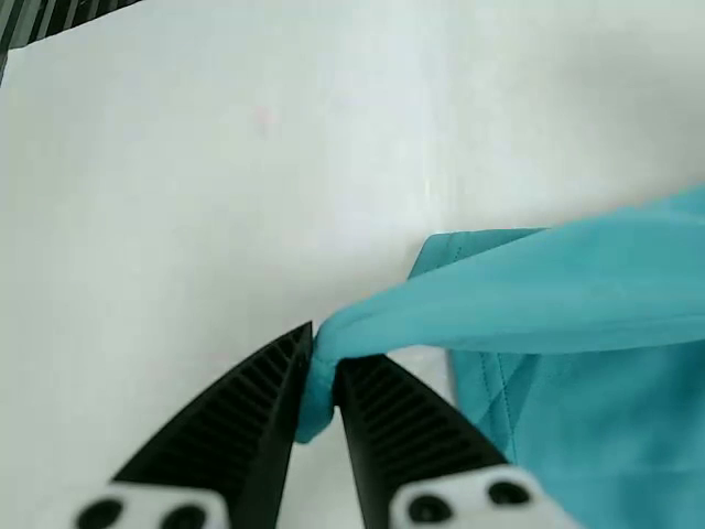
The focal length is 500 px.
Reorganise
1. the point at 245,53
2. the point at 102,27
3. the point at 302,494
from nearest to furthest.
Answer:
1. the point at 302,494
2. the point at 245,53
3. the point at 102,27

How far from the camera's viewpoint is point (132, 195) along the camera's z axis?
34.3cm

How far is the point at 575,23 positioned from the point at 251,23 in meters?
0.215

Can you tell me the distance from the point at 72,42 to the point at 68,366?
294 millimetres

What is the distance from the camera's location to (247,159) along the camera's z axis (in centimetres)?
31.3

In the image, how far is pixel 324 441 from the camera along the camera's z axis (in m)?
0.236

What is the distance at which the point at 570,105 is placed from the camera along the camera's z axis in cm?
25.0

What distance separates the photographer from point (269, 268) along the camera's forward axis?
280 millimetres

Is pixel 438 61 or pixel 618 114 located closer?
pixel 618 114

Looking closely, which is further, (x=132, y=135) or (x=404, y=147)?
(x=132, y=135)

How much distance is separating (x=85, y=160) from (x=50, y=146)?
0.051 meters

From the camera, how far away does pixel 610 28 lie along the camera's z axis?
0.845 ft

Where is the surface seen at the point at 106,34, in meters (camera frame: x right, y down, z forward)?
(-0.207, -0.194, 0.421)

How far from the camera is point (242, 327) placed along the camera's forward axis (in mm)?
273

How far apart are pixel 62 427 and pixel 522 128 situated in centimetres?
31.6

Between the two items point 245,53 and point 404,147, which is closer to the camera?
point 404,147

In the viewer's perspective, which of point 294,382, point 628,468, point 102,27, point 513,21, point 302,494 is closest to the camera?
point 294,382

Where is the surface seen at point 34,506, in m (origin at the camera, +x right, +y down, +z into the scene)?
(-0.188, 0.143, 0.294)

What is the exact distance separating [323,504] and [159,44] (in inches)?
13.78

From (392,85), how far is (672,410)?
0.701ft

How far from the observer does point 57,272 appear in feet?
1.146

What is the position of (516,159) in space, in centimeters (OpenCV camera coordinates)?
(8.2, -5.2, 24.8)

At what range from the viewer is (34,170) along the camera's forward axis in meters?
0.398
